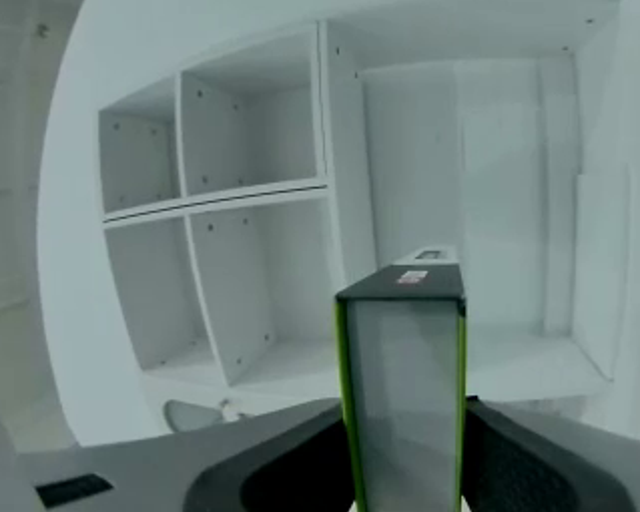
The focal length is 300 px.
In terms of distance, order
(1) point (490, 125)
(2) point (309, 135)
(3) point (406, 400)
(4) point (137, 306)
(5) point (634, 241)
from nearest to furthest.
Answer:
(3) point (406, 400) < (5) point (634, 241) < (1) point (490, 125) < (2) point (309, 135) < (4) point (137, 306)

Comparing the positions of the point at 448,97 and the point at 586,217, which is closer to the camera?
the point at 586,217

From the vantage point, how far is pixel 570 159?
0.492 metres

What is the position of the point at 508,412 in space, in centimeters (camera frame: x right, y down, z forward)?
(5.9, 5.4, 8.1)

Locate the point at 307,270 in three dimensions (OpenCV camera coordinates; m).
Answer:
(-0.032, 0.036, 0.803)

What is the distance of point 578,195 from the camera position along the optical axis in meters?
0.493

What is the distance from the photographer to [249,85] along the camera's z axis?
0.675 metres

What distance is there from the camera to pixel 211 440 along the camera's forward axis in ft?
0.259

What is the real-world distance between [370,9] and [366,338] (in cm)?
53.2

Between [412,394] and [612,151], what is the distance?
23.20 inches

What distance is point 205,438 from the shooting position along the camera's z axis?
80 mm

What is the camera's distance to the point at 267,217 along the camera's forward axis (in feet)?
2.660

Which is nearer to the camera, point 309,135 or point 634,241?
point 634,241

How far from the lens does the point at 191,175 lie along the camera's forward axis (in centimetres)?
61.8

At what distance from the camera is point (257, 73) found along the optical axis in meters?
0.610

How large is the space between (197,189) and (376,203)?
394 mm

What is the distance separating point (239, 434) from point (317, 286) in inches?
28.41

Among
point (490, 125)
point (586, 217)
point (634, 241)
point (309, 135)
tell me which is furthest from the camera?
point (309, 135)

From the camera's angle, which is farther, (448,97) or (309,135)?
(309,135)

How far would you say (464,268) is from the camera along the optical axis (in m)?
0.663

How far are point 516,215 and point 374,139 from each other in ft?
1.262

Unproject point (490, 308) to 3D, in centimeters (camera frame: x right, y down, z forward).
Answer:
(41.1, 13.6, 66.0)

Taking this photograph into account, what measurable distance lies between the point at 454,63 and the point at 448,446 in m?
0.744
